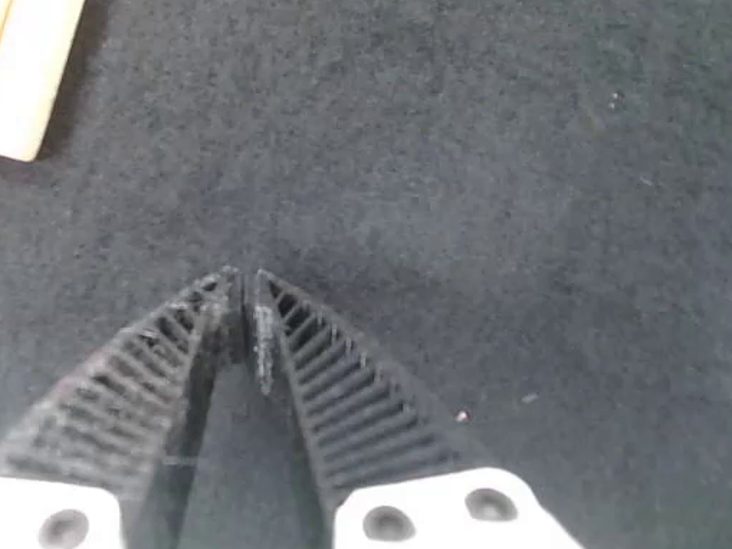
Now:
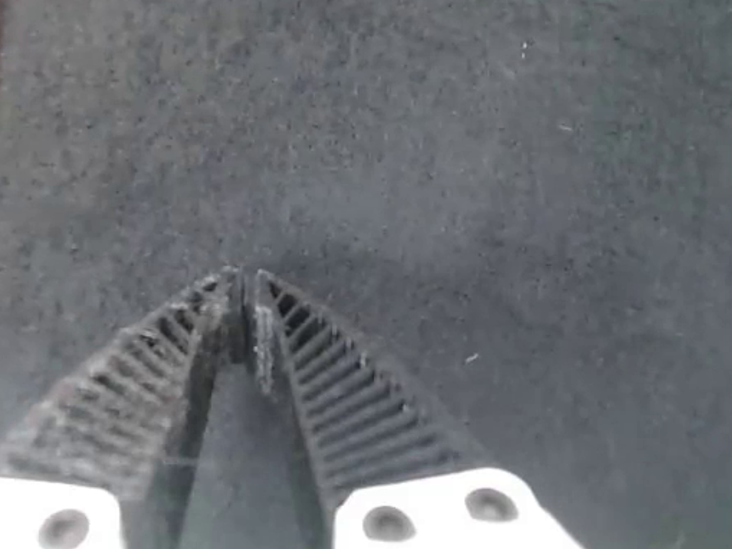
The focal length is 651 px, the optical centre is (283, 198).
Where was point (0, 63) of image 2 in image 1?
[102, 54]
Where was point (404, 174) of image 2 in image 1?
[484, 209]
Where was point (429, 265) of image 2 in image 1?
[498, 301]
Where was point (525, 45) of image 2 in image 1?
[615, 95]
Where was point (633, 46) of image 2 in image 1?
[720, 109]
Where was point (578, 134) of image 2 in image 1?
[659, 189]
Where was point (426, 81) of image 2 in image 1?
[515, 119]
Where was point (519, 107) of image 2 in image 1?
[604, 155]
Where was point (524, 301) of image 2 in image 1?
[587, 348]
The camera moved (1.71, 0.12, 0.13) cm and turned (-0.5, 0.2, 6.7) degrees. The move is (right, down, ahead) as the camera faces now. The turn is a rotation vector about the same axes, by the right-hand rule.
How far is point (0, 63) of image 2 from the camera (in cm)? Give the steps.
Match in image 1: (102, 54)
Lens distortion: small
Corrected for the turn = (102, 54) rotated by (0.5, -0.2, -6.7) degrees = (83, 70)
Disparity in x = 83 − 0 = 83 px
Pixels from centre = 83 − 283 = -200 px
Depth = (focal length × move right − pixels from centre × move ahead) ÷ disparity = (651 × 1.71 − (-200) × 0.13) ÷ 83 = (1113.21 − (-26)) ÷ 83 = 1139.21 ÷ 83 = 13.7 cm
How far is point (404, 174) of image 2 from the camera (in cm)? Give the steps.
Match in image 1: (484, 209)
Lens distortion: small
Corrected for the turn = (484, 209) rotated by (0.5, -0.2, -6.7) degrees = (481, 180)
Disparity in x = 481 − 404 = 77 px
Pixels from centre = 481 − 283 = 198 px
Depth = (focal length × move right − pixels from centre × move ahead) ÷ disparity = (651 × 1.71 − 198 × 0.13) ÷ 77 = (1113.21 − 25.74) ÷ 77 = 1087.47 ÷ 77 = 14.1 cm
